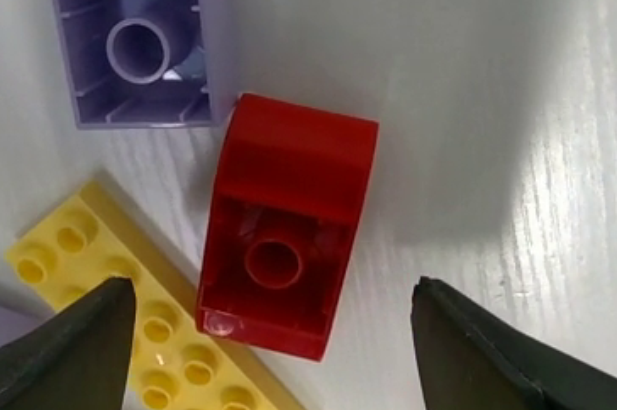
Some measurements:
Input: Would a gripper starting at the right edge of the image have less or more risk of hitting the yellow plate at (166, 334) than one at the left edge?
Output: less
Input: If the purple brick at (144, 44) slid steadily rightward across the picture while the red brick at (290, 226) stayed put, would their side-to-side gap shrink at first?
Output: yes
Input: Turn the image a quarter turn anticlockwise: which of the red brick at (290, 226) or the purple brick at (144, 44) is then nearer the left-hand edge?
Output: the purple brick
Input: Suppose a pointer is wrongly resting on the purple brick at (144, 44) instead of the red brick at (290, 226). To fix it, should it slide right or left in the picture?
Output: right
